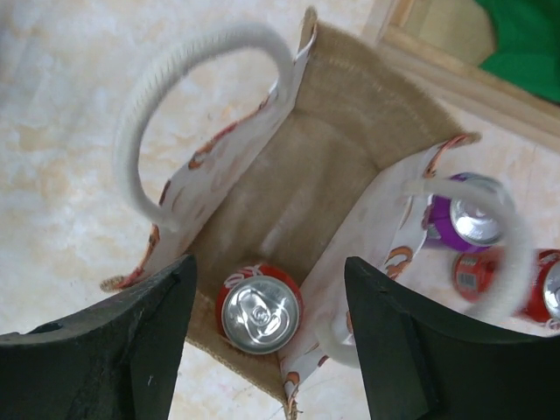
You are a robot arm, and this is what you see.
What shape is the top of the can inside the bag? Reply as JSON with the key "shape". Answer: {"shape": "round"}
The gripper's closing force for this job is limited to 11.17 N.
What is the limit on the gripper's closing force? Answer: 11.17 N
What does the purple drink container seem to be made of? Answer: Metal, likely aluminum
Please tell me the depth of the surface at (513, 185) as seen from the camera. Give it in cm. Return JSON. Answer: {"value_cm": 39}
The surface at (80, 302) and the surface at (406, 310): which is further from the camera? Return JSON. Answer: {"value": "surface at (80, 302)"}
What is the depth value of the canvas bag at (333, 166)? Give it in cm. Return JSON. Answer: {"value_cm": 37}
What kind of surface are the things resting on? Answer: They are on a pale, mottled surface with a stone-like look.
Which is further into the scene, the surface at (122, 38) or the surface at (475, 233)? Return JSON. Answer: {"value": "surface at (122, 38)"}
